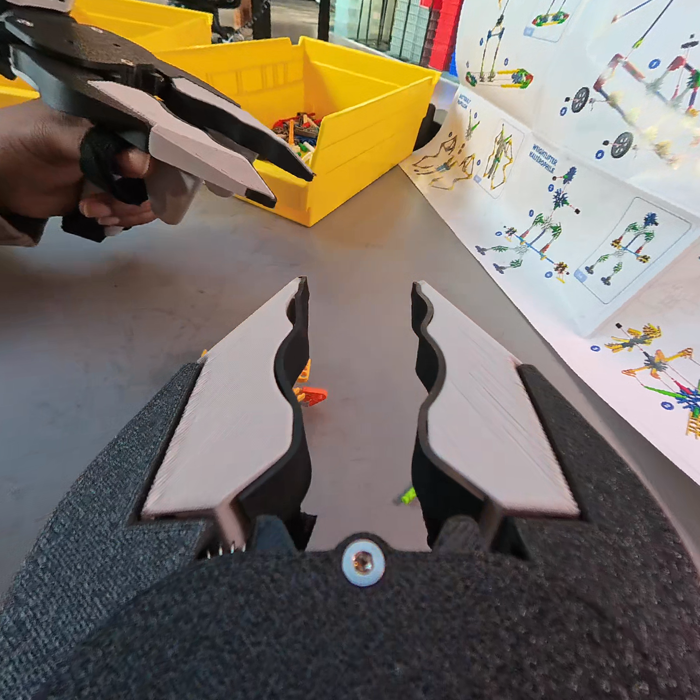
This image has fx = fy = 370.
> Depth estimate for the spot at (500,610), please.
4.9 cm
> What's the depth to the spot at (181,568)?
5.8 cm
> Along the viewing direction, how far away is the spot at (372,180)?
42.9 cm
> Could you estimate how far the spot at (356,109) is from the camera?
30.6 cm
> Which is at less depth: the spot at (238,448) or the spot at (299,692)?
the spot at (299,692)
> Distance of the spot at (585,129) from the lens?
29.0 cm
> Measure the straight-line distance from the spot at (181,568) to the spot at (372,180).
44.3 cm
